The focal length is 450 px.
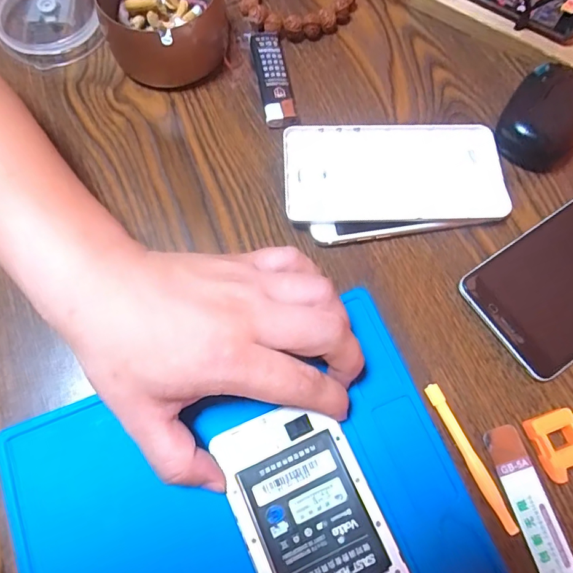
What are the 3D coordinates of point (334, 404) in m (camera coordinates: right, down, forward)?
(0.025, 0.060, 0.231)

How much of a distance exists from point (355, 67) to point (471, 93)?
0.295 ft

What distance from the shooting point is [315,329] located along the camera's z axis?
22.2 cm

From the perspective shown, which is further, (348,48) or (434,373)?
(348,48)

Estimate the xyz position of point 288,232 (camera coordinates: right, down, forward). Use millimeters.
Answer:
(1, -36, 302)

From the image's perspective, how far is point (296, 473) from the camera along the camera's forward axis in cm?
24.3

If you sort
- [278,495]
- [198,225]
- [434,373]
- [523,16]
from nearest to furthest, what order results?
[278,495] < [434,373] < [198,225] < [523,16]

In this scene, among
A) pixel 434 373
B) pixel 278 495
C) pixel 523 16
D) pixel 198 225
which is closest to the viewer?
pixel 278 495

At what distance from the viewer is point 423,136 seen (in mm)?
311

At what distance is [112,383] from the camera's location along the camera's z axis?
0.725 feet

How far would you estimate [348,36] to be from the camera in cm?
35.7

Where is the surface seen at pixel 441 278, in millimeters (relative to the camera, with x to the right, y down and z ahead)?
(99, -5, 289)

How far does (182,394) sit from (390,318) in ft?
0.441

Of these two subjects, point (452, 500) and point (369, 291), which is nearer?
point (452, 500)

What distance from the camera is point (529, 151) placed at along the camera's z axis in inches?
12.12

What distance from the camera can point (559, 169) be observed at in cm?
31.9

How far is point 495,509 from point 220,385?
164 millimetres

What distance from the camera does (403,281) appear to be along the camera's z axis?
288 mm

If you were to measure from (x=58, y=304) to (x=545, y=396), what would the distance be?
0.274 meters

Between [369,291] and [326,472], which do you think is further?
[369,291]

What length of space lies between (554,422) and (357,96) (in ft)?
0.825

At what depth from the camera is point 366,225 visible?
0.949 ft

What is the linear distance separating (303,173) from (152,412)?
17.7 centimetres
